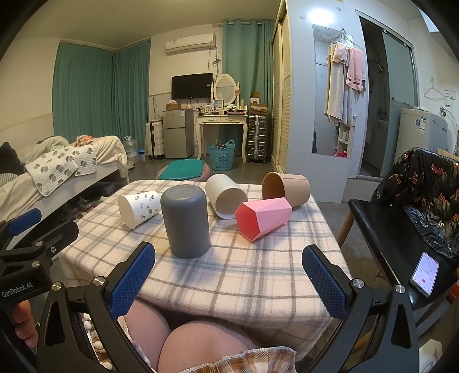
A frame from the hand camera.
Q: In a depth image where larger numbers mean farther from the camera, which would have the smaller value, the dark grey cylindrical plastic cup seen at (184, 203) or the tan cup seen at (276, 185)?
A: the dark grey cylindrical plastic cup
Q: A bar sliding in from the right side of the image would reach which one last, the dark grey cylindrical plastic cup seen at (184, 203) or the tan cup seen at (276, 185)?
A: the dark grey cylindrical plastic cup
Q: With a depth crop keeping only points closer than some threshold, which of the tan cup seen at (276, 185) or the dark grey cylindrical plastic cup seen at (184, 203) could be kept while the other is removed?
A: the dark grey cylindrical plastic cup
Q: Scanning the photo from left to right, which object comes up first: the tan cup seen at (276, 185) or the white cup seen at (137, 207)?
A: the white cup
